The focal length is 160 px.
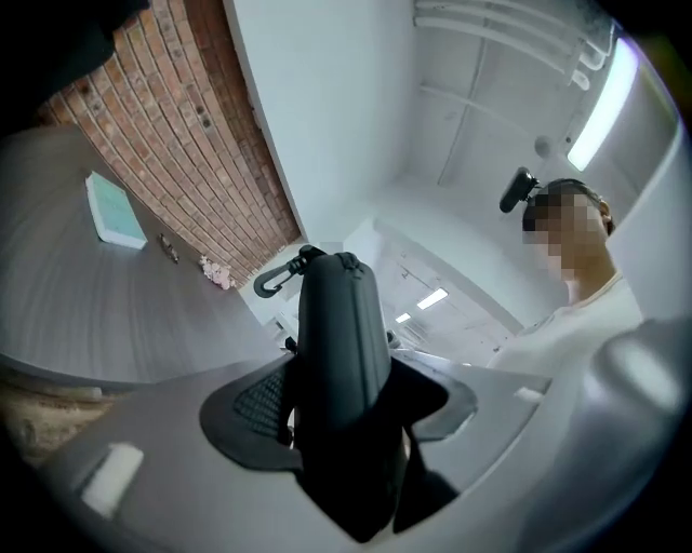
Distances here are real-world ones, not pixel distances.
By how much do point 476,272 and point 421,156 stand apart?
4.926 ft

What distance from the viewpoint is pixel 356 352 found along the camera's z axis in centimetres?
8.9

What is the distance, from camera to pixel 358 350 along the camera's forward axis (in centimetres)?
9.0

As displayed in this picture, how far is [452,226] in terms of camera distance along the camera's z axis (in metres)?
1.50

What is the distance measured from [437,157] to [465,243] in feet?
3.51

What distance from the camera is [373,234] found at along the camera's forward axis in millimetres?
1840

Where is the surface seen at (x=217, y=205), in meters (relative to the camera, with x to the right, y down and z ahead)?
(-0.677, -0.370, 0.731)

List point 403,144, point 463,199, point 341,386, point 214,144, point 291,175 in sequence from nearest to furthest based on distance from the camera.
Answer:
point 341,386
point 214,144
point 291,175
point 403,144
point 463,199

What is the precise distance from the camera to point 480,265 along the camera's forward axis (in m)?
1.31

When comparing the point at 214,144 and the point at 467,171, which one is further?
the point at 467,171

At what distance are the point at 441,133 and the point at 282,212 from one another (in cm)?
183.8

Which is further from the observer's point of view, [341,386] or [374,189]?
[374,189]

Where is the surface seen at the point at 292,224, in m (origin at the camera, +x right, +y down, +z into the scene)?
(-0.402, -0.402, 1.272)

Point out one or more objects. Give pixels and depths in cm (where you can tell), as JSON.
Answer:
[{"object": "black clip", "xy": [277, 278]}, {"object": "case", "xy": [338, 335], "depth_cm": 9.2}]

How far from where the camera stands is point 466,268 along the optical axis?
1.32m

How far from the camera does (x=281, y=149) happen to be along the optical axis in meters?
0.69

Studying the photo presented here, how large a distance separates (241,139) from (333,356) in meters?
1.01

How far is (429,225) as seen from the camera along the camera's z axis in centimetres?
153.2
